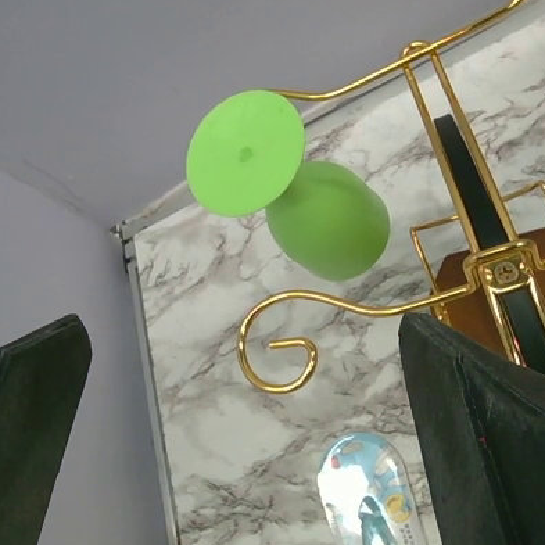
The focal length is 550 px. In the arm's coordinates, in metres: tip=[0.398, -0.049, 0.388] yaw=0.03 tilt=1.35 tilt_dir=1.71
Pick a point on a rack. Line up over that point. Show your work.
Rack: pixel (486, 265)
Going straight down, the gripper lands at: (452, 451)
Gap right in the image ≈ 0.062 m
Gap up in the image ≈ 0.037 m
Image right, in the arm's axes = (cos(yaw), sin(yaw)) = (cos(0.03), sin(0.03)) = (1.000, 0.030)
Image up, in the arm's axes = (-sin(yaw), cos(yaw)) = (-0.030, 1.000)
Move = gap right × image right + gap up × image up = 0.062 × (1.000, 0.030) + 0.037 × (-0.030, 1.000) = (0.061, 0.039) m
Goal = tip + move = (0.398, -0.049) + (0.061, 0.039) = (0.459, -0.010) m
Length of the move = √(0.061² + 0.039²) = 0.072 m
Lined up to begin with (within 0.02 m)? 0.072 ≥ 0.02, so no
